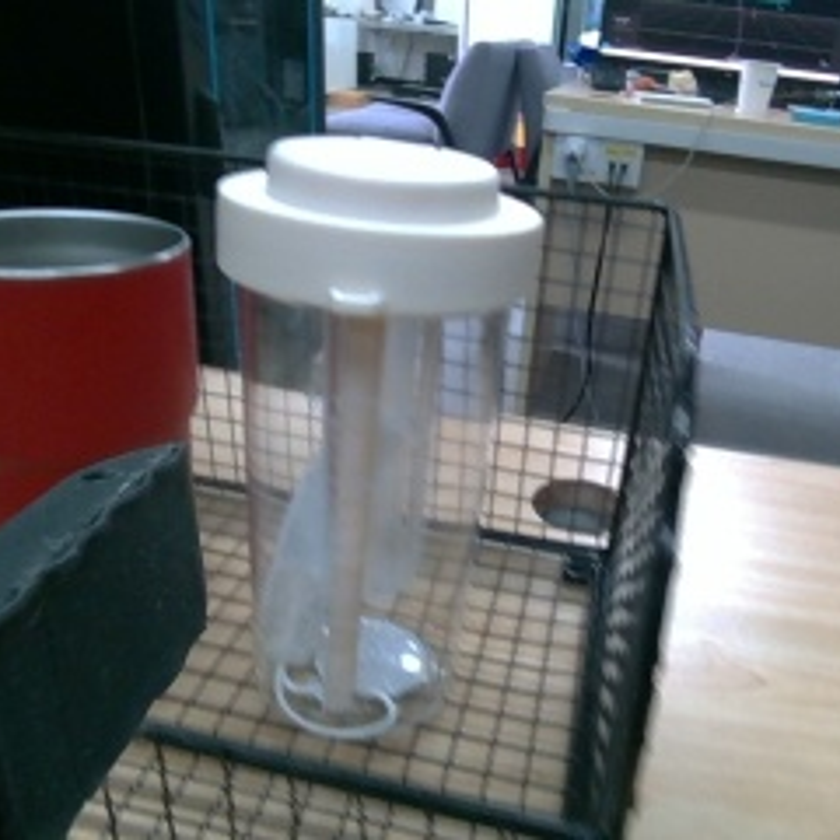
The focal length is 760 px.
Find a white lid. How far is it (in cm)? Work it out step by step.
Pixel: (372, 225)
Edges: (218, 225), (540, 225)
Apparent size = 540 - 218 = 322 px
Physical size ≈ 7.8 cm
Distance = focal length × physical size / apparent size = 760 × 7.8 / 322 = 18.4 cm
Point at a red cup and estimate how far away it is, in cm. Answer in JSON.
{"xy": [43, 288], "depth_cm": 21.4}
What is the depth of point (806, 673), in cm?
30.4
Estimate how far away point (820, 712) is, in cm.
28.7
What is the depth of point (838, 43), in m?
1.656
